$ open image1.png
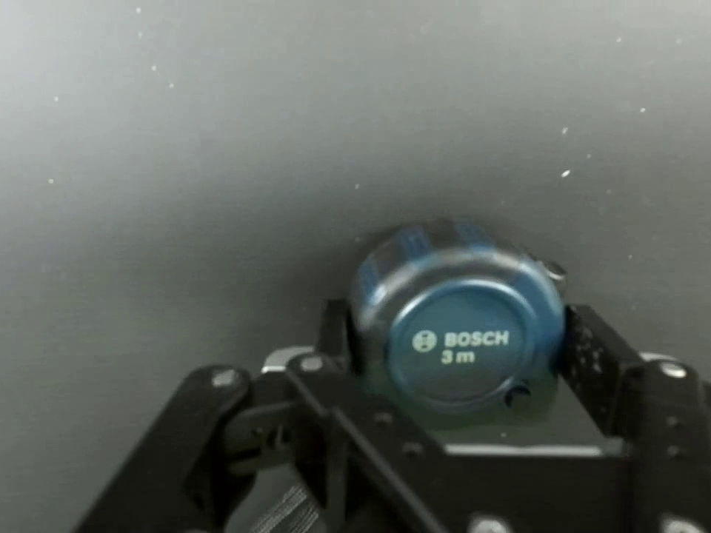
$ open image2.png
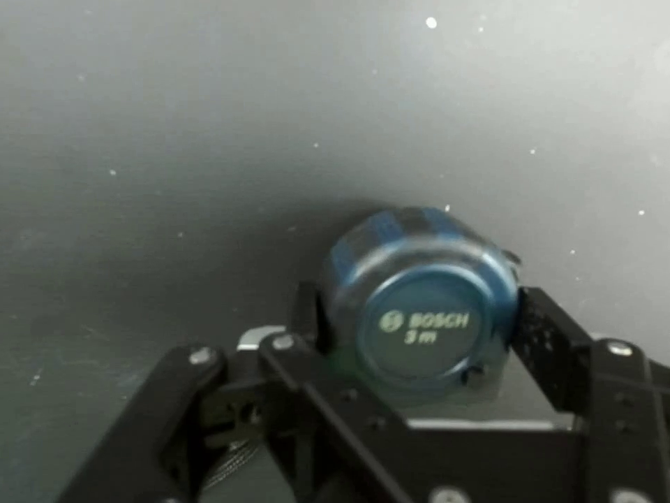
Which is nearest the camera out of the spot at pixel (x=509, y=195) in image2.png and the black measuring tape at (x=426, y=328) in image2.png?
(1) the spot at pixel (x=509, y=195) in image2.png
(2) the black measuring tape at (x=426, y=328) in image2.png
2
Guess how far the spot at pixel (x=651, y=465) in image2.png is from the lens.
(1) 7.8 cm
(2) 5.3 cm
1
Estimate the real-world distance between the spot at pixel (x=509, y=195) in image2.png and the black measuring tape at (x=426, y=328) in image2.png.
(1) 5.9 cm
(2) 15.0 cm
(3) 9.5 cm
1
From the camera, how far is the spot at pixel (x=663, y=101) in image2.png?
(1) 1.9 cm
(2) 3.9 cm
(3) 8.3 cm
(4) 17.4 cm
4
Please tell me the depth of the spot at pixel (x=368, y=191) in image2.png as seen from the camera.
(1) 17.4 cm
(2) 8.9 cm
1
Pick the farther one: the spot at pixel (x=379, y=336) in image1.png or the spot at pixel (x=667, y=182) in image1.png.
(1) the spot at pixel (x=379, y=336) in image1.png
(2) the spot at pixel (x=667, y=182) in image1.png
2
